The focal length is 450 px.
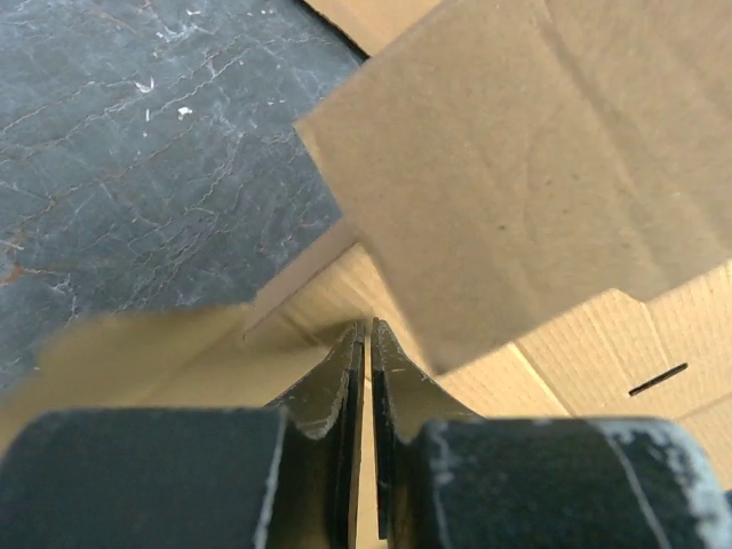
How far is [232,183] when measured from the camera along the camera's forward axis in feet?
0.941

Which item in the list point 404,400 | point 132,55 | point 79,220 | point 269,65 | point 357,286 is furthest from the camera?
point 269,65

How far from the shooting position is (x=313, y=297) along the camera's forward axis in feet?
0.456

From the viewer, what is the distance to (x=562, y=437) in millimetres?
33

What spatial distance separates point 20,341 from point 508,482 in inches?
9.46

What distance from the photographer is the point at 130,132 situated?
0.834ft

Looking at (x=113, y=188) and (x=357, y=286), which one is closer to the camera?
(x=357, y=286)

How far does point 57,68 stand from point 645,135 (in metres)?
0.280

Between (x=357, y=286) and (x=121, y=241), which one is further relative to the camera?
(x=121, y=241)

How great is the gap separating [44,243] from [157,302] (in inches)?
2.32

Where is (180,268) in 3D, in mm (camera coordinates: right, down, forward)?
(-110, -4, 254)

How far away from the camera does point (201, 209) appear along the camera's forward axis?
0.885 feet

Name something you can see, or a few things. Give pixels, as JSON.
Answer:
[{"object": "creased cardboard", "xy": [539, 172]}]

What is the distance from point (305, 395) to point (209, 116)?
0.254 m

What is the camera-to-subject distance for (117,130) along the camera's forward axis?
0.250 m

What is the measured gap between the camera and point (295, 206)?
31.3 cm

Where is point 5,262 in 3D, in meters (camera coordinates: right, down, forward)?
(-0.170, -0.006, 0.205)

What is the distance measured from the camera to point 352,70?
38.1 cm
